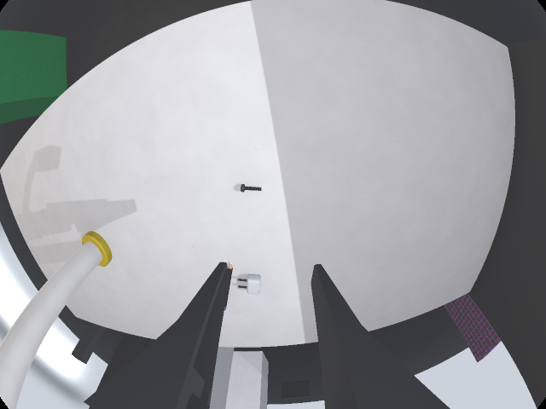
Report the depth value at the pencil at (x=230, y=274). Give it in mm.
approximately 365 mm

Can you see whether the charger at (x=252, y=284) or the spot at pixel (x=399, y=46) is farther from the camera?
the charger at (x=252, y=284)

Range to the bolt at (x=249, y=188), in mm?
approximately 296 mm

Quick one: depth of the spot at pixel (x=402, y=52), in mm?
approximately 211 mm

The spot at pixel (x=111, y=187) is how far from the camera, in mm?
approximately 305 mm

How far back from the lens is the spot at pixel (x=412, y=321), in mm?
approximately 1479 mm

Please report the distance between the lens and the spot at pixel (x=78, y=112). Give it in mm.
approximately 243 mm

